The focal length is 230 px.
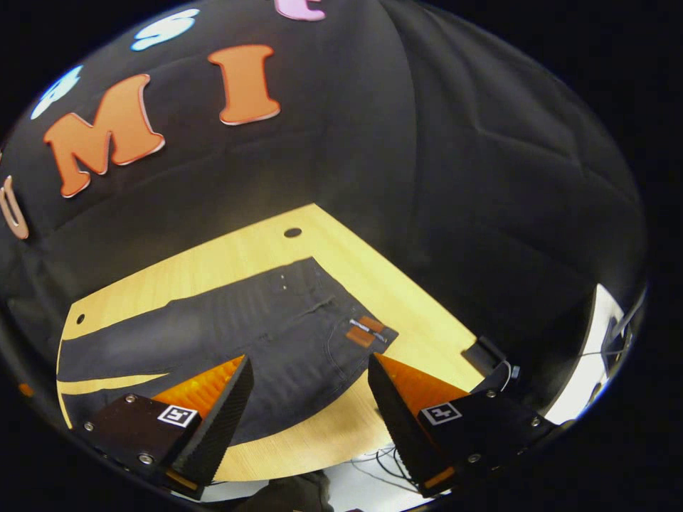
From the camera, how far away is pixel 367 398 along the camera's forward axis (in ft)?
0.92

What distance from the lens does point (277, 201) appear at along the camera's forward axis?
74.0cm

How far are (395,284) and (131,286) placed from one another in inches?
31.81

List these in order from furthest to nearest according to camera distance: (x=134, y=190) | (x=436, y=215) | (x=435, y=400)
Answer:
(x=436, y=215)
(x=134, y=190)
(x=435, y=400)

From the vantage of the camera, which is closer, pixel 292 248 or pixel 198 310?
pixel 198 310

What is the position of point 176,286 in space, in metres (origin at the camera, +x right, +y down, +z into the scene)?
(-0.460, 0.099, 0.515)

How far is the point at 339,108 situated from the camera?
0.56 meters

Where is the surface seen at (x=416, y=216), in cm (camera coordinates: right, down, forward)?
(31.8, -18.6, 90.8)

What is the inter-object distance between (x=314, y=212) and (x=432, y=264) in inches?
22.49

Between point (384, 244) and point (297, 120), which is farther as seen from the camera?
point (384, 244)

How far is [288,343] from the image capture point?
0.36 m

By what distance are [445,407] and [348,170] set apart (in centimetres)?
78.5

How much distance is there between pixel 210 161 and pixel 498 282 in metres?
1.06

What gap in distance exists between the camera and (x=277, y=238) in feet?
2.24

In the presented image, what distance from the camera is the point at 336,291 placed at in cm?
48.2

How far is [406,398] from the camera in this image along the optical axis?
83mm

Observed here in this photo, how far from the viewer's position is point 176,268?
1.904 ft

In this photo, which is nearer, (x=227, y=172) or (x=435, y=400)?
(x=435, y=400)

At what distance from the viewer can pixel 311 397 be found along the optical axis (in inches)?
10.96

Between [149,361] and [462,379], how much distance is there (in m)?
0.60

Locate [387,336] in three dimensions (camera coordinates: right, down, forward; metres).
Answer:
(0.083, 0.155, 0.367)

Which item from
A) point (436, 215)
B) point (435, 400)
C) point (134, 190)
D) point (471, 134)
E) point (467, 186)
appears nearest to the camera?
point (435, 400)

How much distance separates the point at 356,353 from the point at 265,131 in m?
0.65
